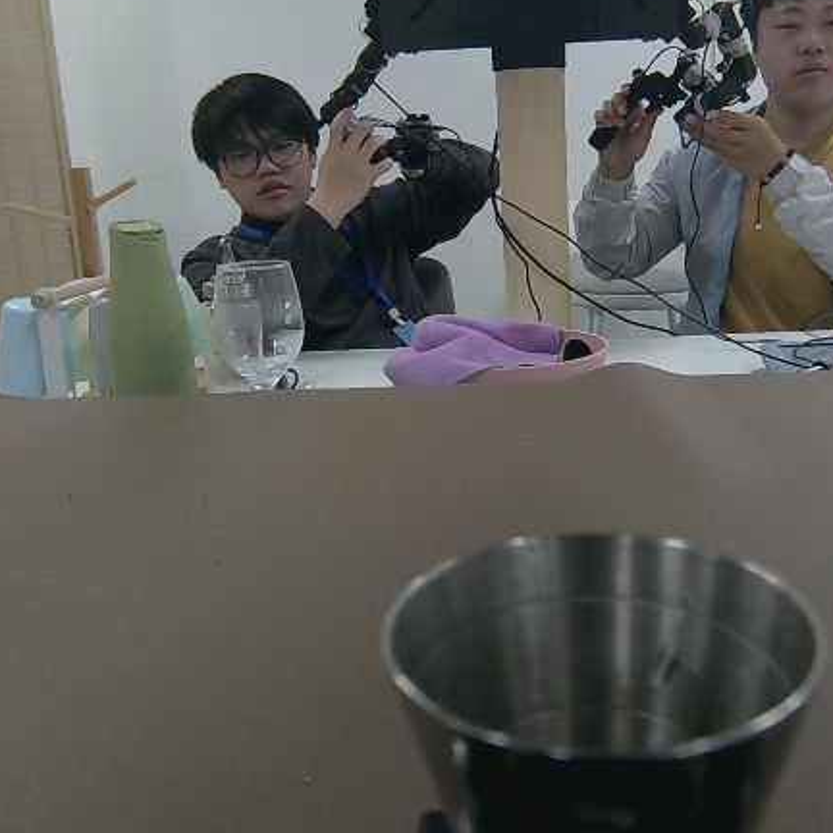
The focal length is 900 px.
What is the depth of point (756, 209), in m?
1.396
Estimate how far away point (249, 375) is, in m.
0.779
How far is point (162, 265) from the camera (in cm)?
75.9
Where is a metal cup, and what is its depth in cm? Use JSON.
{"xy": [596, 683], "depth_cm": 11.9}
